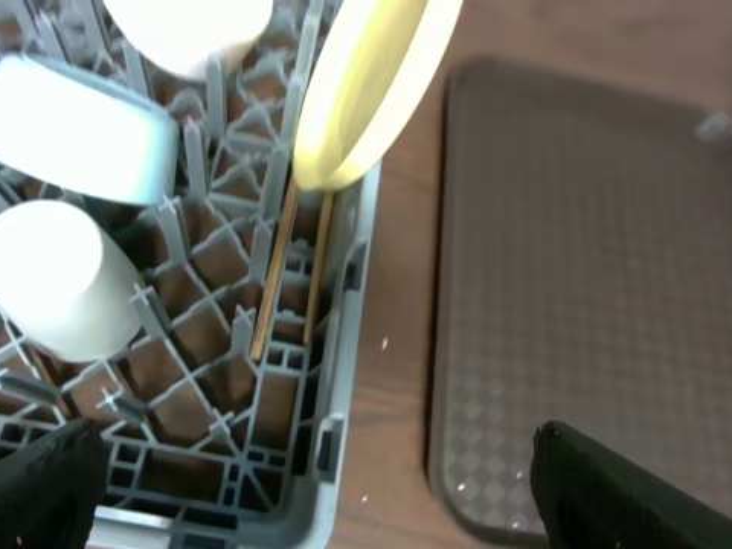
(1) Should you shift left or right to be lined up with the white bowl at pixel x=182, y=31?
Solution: left
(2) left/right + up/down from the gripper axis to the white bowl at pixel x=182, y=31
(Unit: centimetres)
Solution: left 7.9 centimetres, then up 7.4 centimetres
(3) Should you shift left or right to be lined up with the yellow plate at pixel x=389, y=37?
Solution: right
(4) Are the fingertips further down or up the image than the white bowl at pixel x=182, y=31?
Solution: down
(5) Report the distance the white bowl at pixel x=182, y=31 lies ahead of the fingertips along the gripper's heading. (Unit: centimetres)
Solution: 26.1 centimetres
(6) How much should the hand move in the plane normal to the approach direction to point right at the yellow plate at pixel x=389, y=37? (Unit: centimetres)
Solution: right 4.9 centimetres, then up 7.0 centimetres
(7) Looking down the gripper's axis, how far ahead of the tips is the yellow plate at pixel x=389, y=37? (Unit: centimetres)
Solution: 28.4 centimetres
